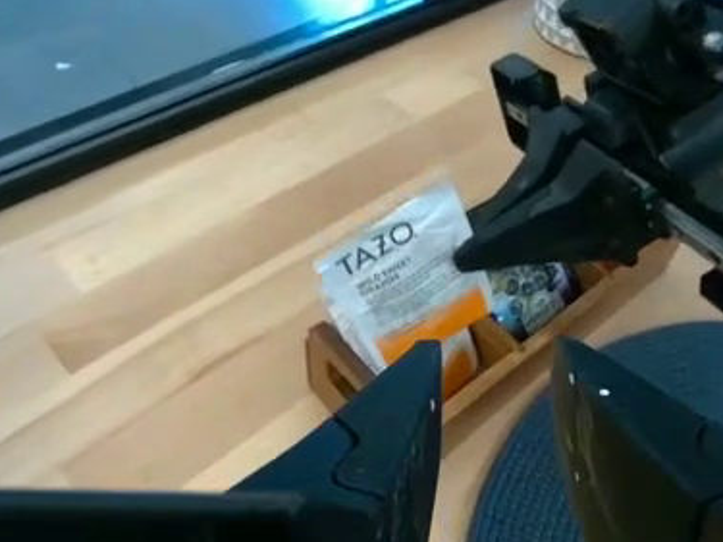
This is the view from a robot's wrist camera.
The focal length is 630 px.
What's the lateral misalignment of the white-and-orange tea sachet seen at [398, 271] relative to the jaws?
21 millimeters left.
How far in front of the end effector tip, along its axis, is the white-and-orange tea sachet seen at [398, 271]?
About 178 millimeters.
